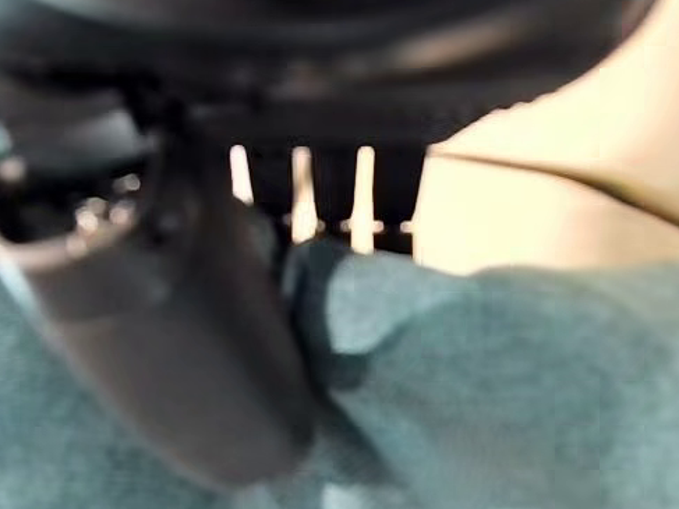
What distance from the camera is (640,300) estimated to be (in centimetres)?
9.2

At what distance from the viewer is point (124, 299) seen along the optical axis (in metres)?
0.07

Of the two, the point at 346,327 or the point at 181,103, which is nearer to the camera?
the point at 181,103

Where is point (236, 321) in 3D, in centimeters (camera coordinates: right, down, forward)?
(-2.0, 1.3, 8.1)

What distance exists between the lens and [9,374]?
9.5 centimetres

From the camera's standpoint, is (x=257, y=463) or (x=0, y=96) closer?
(x=0, y=96)

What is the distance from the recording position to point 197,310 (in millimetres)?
75

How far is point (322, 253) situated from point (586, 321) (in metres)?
0.06

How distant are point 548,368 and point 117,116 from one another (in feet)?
0.30

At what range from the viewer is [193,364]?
79 millimetres

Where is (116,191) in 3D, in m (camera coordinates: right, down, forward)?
(-0.037, -0.010, 0.068)

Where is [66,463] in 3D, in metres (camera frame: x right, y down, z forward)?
(-0.063, 0.048, 0.097)

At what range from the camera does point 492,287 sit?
0.10 meters

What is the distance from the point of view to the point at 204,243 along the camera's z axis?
0.235 ft

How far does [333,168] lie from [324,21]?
0.06 metres

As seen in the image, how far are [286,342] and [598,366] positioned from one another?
65 mm

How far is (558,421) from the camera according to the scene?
9.0 cm

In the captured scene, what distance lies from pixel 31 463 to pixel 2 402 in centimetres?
1.6

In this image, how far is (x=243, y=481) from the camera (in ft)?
0.33

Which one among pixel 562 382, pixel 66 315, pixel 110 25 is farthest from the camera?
pixel 562 382

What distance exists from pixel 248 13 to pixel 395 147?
48 mm

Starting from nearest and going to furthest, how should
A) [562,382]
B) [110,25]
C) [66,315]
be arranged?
[110,25] → [66,315] → [562,382]

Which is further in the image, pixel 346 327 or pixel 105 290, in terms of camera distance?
pixel 346 327
